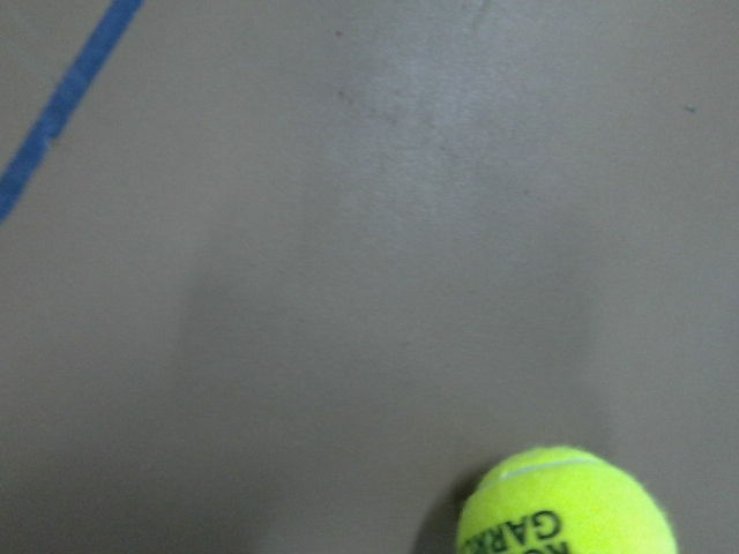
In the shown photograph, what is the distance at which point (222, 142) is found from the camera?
8.25 inches

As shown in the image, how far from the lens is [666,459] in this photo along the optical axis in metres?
0.225

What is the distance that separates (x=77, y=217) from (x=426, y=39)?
0.512ft

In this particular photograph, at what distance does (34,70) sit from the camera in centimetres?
20.2

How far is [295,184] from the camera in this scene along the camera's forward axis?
212 mm

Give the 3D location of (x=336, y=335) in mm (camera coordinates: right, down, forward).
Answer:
(-14, 24, 210)

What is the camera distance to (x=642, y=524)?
0.161 m

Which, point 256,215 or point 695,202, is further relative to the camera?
point 695,202

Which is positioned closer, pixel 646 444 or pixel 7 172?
pixel 7 172

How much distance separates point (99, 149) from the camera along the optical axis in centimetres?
20.3

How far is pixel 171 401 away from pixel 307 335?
56mm

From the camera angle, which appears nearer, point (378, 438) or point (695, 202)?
point (378, 438)

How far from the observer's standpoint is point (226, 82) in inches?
8.34

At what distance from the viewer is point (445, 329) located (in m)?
0.216

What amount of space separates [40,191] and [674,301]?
26.1 centimetres

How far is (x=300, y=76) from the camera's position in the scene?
216 mm

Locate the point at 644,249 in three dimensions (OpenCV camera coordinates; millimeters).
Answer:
(119, -11, 232)

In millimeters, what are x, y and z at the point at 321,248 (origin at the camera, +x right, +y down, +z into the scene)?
(-20, -11, 212)

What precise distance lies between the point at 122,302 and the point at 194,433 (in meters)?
0.056

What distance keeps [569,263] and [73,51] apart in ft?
0.707

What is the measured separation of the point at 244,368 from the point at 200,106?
0.341ft
